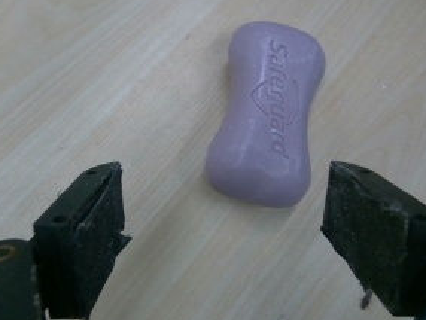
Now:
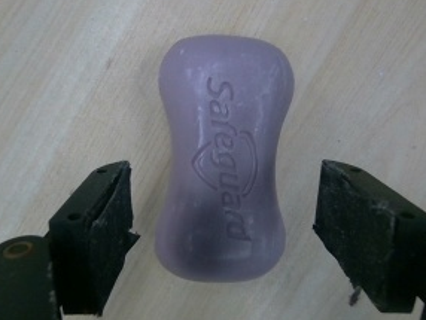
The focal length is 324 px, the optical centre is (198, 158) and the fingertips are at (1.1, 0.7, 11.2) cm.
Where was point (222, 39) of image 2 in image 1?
[280, 25]
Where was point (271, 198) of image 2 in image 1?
[306, 135]
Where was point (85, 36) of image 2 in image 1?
[174, 16]
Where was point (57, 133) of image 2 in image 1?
[137, 75]
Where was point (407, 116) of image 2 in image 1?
[403, 121]
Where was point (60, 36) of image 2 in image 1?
[156, 11]
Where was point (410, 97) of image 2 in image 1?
[405, 108]
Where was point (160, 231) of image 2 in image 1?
[214, 146]
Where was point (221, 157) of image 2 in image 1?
[273, 93]
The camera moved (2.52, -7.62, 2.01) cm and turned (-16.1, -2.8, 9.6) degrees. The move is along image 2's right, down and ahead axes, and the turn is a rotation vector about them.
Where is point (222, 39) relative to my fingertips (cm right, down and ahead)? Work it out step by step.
Same point in image 1: (280, 25)
Lens distortion: small
Without the rotation = (280, 25) rotated by (16.1, 2.8, -9.6) degrees = (277, -119)
Disparity in y = -119 - 39 = -158 px
Pixels from centre = -119 - 158 = -277 px
Depth = (focal length · move down - pixels from centre · move ahead) / disparity = (324 · (-7.62) - (-277) · 2.01) / (-158) = (-2468.88 - (-556.77)) / (-158) = -1912.11 / (-158) = 12.1 cm
Right of the camera = (x - centre x) · depth / focal length = (222 - 198) · 12.1 / 324 = 0.9 cm
Down from the camera = (y - centre y) · depth / focal length = (39 - 158) · 12.1 / 324 = -4.4 cm
From the fingertips = (right, down, depth) - fingertips = (0.9, -4.4, 12.1) - (1.1, 0.7, 11.2) = (-0.2, -5.1, 0.9) cm
Would the fingertips close on that exact spot? no
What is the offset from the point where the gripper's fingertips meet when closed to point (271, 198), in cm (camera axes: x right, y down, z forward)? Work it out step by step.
Same point in image 1: (306, 135)
Lens distortion: small
Without the rotation = (306, 135) rotated by (16.1, 2.8, -9.6) degrees = (318, 17)
Disparity in y = 17 - 198 = -181 px
Pixels from centre = 17 - 158 = -141 px
Depth = (focal length · move down - pixels from centre · move ahead) / disparity = (324 · (-7.62) - (-141) · 2.01) / (-181) = (-2468.88 - (-283.41)) / (-181) = -2185.47 / (-181) = 12.1 cm
Right of the camera = (x - centre x) · depth / focal length = (271 - 198) · 12.1 / 324 = 2.7 cm
Down from the camera = (y - centre y) · depth / focal length = (198 - 158) · 12.1 / 324 = 1.5 cm
From the fingertips = (right, down, depth) - fingertips = (2.7, 1.5, 12.1) - (1.1, 0.7, 11.2) = (1.6, 0.8, 0.9) cm
Would the fingertips close on that exact spot? maybe
